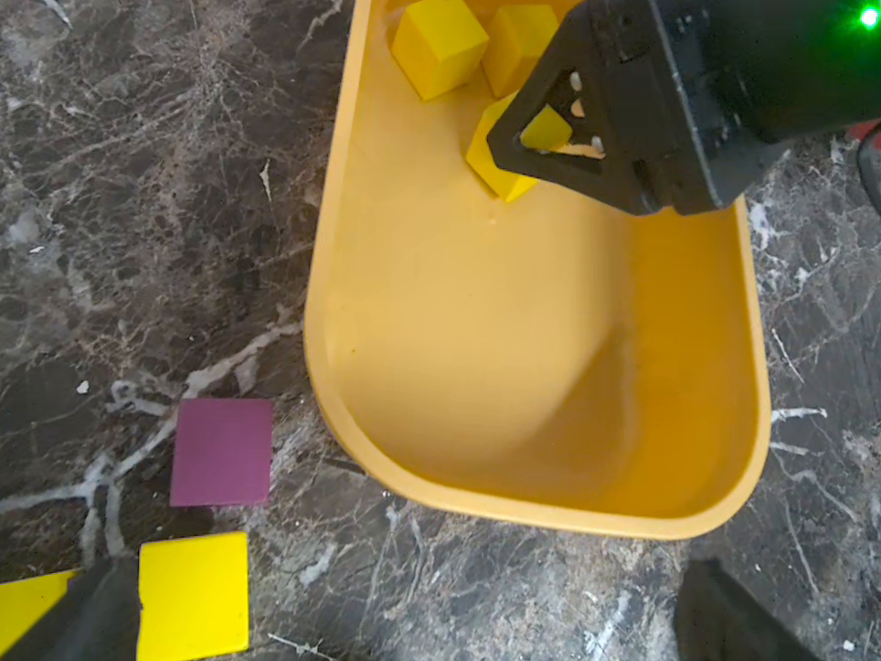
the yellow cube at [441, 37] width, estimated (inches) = 1.6
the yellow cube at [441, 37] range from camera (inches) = 10.8
